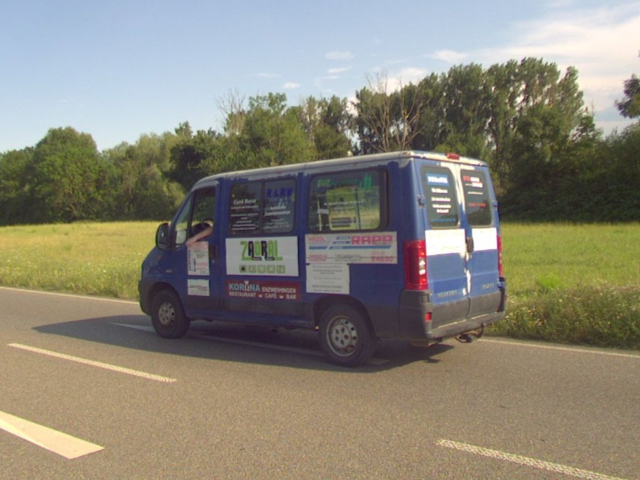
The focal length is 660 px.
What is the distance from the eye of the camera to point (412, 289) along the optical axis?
20.1 ft

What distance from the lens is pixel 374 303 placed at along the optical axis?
640 centimetres

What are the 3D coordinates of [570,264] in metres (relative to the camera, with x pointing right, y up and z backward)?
(2.15, -0.21, -5.87)

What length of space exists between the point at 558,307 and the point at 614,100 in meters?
45.3

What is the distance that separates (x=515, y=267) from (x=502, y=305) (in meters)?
0.33

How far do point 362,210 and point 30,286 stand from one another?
12.4m

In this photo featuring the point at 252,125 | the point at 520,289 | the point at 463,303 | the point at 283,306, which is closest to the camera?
the point at 520,289

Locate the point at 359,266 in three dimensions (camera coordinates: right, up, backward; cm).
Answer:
(38, -25, -652)

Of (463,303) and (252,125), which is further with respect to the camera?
(252,125)

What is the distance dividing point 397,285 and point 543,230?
1.42 m

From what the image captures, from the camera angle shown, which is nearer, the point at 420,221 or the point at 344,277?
the point at 420,221

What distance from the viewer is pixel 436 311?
629cm

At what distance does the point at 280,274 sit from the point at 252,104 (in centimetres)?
6317

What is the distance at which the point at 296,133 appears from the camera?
71.1m

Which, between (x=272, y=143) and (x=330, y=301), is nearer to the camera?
(x=330, y=301)

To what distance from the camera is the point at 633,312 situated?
25.8 ft

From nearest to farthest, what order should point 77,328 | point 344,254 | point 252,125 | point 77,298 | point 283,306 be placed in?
1. point 344,254
2. point 283,306
3. point 77,328
4. point 77,298
5. point 252,125

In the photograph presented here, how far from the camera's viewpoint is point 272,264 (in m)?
7.21

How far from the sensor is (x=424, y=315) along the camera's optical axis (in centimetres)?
634

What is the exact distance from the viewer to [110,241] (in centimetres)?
2988

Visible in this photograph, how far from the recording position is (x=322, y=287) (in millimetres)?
6767

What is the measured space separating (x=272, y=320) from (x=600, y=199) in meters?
3.56

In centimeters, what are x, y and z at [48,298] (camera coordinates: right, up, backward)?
(-587, -122, -1389)
